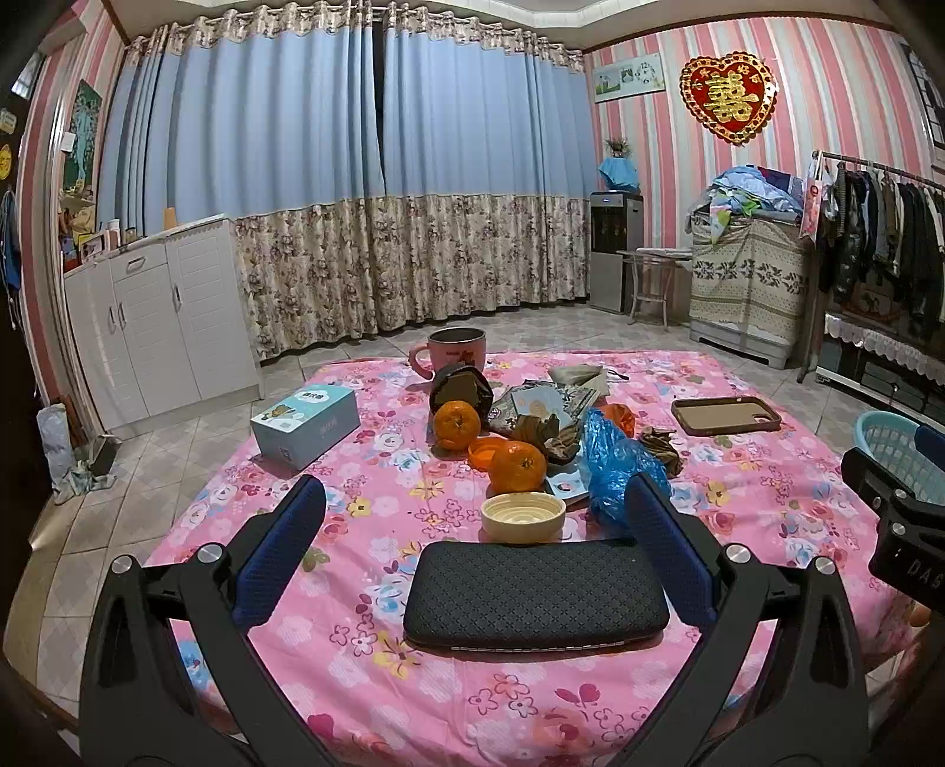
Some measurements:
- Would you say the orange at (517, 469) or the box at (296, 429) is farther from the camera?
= box
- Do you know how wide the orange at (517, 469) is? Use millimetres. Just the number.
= 46
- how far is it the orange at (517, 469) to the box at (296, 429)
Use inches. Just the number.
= 8.3
